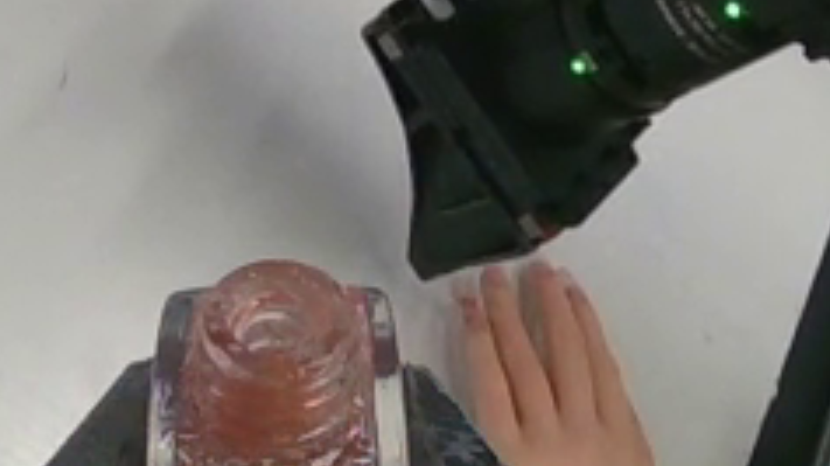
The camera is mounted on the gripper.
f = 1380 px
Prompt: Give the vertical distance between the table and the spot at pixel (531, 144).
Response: Its height is 5.4 in.

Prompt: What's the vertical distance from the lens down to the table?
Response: It's 20.0 in up.

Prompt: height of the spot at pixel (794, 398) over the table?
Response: Its height is 0.0 in.

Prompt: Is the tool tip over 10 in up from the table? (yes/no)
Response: yes

